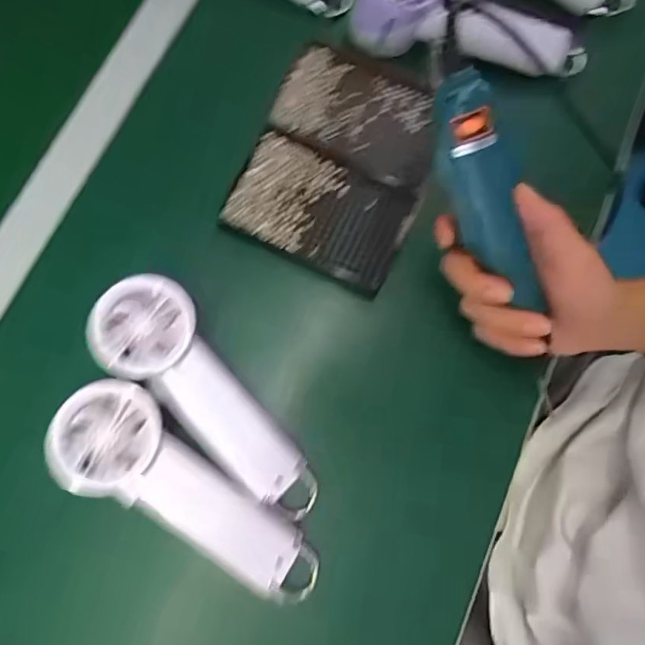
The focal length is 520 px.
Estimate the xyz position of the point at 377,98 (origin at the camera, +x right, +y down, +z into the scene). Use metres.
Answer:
(0.045, -0.188, 0.425)

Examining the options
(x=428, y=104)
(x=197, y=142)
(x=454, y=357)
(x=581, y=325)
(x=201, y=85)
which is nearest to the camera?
(x=581, y=325)

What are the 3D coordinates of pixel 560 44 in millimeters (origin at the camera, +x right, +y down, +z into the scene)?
(195, -230, 424)

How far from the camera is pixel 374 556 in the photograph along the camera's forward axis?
51.7 cm

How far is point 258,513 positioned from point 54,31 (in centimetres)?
61.1

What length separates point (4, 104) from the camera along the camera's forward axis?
67.7 centimetres

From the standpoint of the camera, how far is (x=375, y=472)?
535 millimetres

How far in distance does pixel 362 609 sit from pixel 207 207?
1.892 ft

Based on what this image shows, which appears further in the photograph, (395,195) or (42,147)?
(42,147)

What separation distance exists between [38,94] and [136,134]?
13.9cm

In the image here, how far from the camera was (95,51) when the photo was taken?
23.93 inches

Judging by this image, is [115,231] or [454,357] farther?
[115,231]

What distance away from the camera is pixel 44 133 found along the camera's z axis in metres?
0.72

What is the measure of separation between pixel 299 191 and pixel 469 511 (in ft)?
1.12

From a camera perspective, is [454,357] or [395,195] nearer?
[395,195]

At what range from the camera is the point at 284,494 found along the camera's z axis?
36.0 cm

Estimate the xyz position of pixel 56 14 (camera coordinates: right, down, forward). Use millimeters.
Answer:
(-317, -366, 573)

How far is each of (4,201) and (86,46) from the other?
31.6cm

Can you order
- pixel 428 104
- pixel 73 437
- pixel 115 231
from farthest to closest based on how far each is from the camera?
1. pixel 115 231
2. pixel 428 104
3. pixel 73 437

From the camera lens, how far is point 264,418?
36.3cm

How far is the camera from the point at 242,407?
359mm

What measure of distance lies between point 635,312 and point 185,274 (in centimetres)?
70.2

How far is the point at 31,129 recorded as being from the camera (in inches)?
27.91
